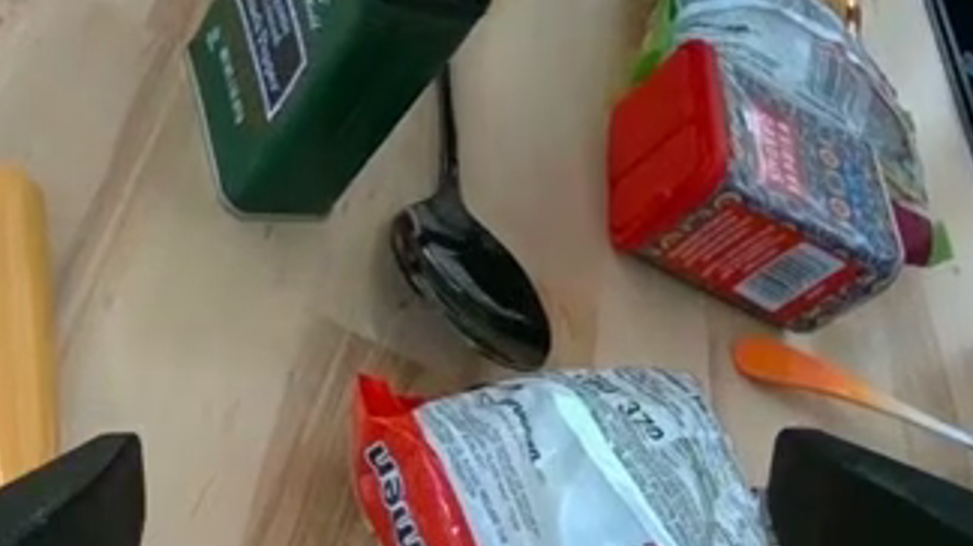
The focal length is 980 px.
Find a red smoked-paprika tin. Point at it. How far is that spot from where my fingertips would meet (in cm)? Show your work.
Where the fingertips would meet: pixel (461, 470), depth ≈ 11.0 cm
Red smoked-paprika tin: pixel (746, 184), depth ≈ 28.6 cm
Ahead = object depth - fingertip depth = 28.6 - 11.0 = 17.6 cm
Right of the fingertips ≈ 10.0 cm
Down from the fingertips ≈ -5.3 cm
Total distance = √(ahead² + right² + down²) = √(17.6² + 10.0² + (-5.3)²) = 20.9 cm
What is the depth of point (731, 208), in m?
0.29
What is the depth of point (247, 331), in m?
0.23
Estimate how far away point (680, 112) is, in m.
0.30
